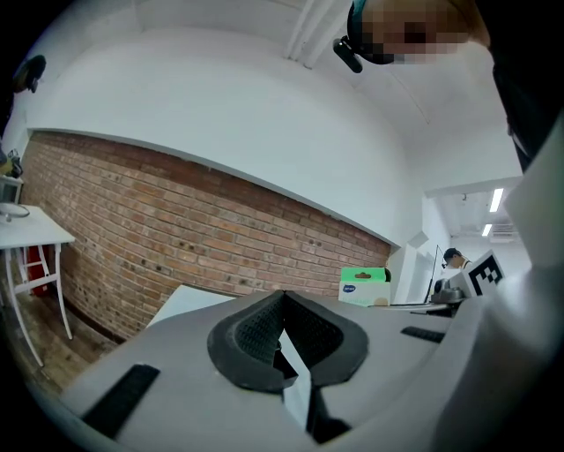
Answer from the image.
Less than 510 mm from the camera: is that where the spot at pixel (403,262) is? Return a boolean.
false
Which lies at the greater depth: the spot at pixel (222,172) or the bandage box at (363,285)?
the spot at pixel (222,172)
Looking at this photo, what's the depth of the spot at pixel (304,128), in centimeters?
76.4 cm
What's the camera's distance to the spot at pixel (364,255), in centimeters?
113.3 cm
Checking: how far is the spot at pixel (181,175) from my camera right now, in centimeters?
62.6 cm
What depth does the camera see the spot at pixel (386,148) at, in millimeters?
1173 mm
